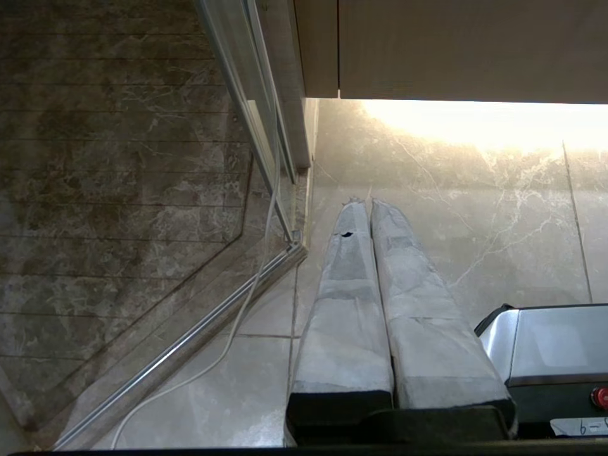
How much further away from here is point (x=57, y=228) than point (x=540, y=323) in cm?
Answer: Roughly 34.5cm.
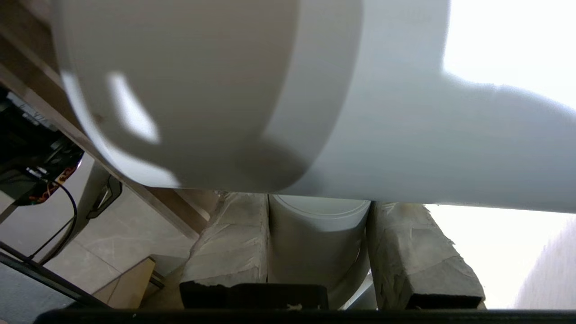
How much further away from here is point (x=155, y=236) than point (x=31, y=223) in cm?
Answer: Roughly 33.9cm.
